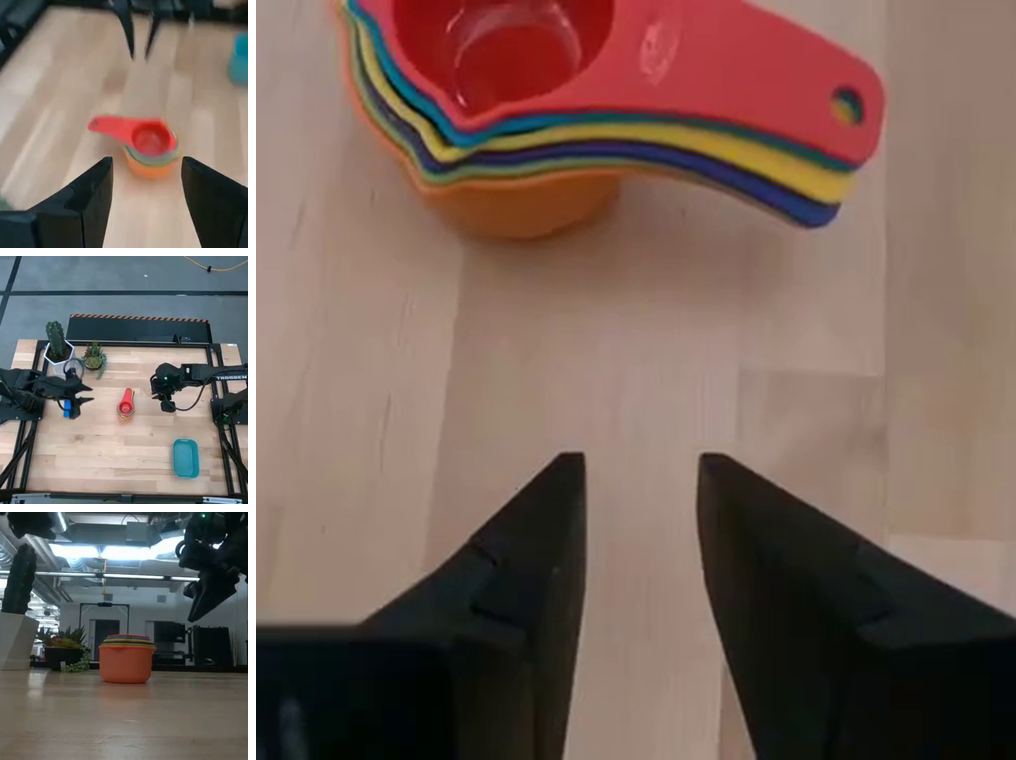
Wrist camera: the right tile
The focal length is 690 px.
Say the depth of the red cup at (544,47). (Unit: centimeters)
18.9 cm
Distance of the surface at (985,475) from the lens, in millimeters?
222 mm
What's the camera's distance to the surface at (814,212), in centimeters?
18.9 cm
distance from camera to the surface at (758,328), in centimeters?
22.7 cm
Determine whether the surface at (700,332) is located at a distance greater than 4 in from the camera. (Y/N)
Y
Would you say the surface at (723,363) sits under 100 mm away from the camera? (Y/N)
N
